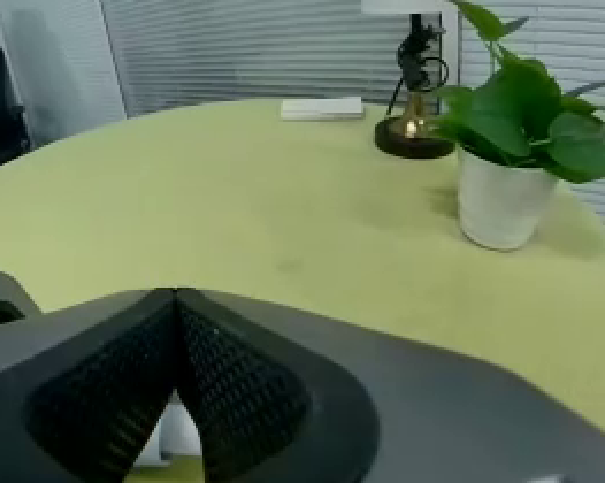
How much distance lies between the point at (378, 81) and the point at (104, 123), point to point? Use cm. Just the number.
115.2

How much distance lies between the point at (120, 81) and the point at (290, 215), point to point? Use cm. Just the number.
105.9

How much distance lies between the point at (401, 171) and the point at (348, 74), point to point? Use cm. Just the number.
38.6

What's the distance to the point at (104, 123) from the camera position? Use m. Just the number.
1.268

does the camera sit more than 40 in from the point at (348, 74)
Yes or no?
No

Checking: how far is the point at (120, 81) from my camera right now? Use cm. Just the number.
107.4

